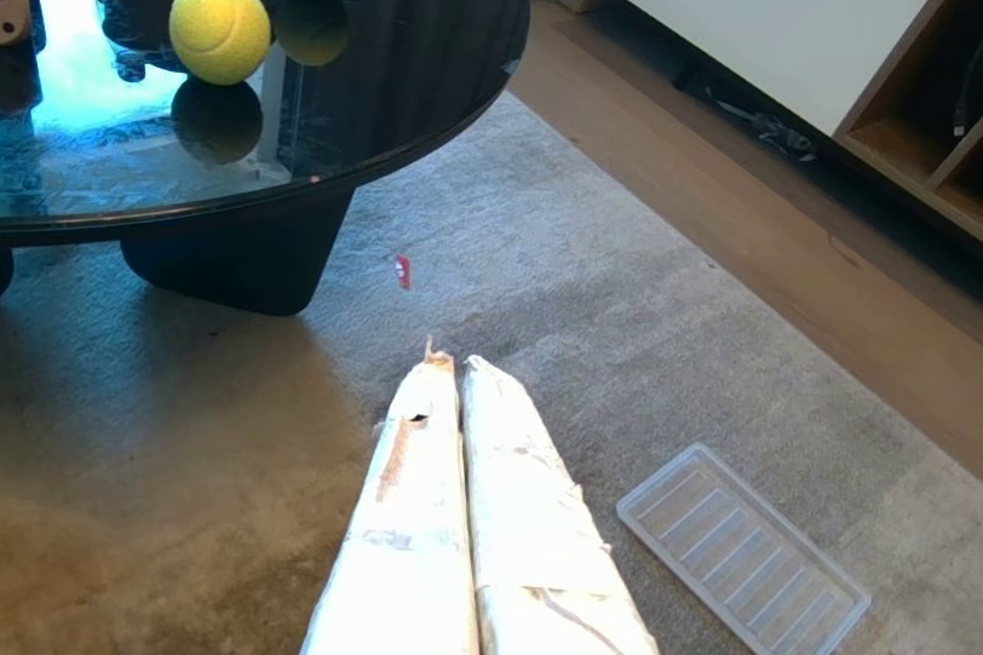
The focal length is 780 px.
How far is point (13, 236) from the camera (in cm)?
42.3
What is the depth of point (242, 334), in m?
0.985
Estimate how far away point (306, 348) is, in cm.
99.2
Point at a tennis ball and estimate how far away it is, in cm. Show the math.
Position in the image: (217, 23)
Edges: (168, 31), (270, 31)
Size in pixels = 270 - 168 = 102 px
True size ≈ 6.5 cm
Depth = focal length · true size / size in pixels = 780 · 6.5 / 102 = 49.7 cm
